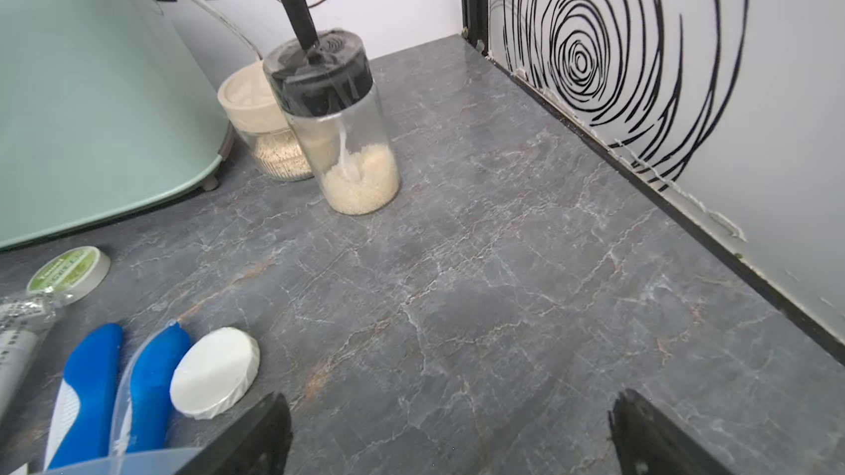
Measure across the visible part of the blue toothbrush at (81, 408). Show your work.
True size ~ 7.4 cm
Opposite edges: (75, 463), (91, 332)
Size in pixels = sqrt((91 - 75)**2 + (463 - 332)**2) = 132 px
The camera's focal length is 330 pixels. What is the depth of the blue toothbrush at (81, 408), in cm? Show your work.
Depth = focal length * true size / size in pixels = 330 * 7.4 / 132 = 18.5 cm
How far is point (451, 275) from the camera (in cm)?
22.5
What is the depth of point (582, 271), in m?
0.22
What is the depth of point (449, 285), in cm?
22.1
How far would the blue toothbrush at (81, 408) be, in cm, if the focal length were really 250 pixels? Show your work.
Depth = focal length * true size / size in pixels = 250 * 7.4 / 132 = 14.0 cm
